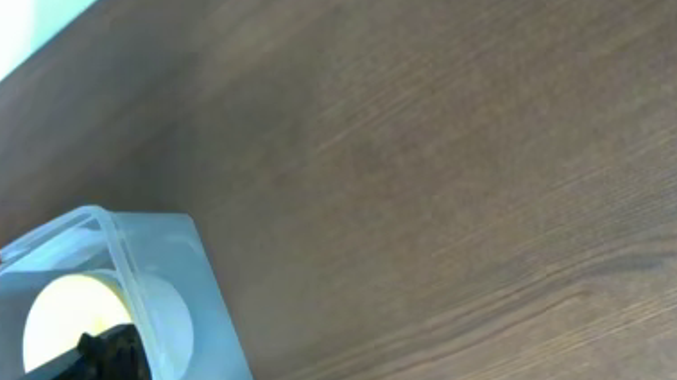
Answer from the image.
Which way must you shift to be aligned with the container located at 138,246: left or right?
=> left
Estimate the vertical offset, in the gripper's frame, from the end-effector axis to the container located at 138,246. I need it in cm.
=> 16.9 centimetres down
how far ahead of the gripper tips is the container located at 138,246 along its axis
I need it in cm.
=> about 27.5 centimetres
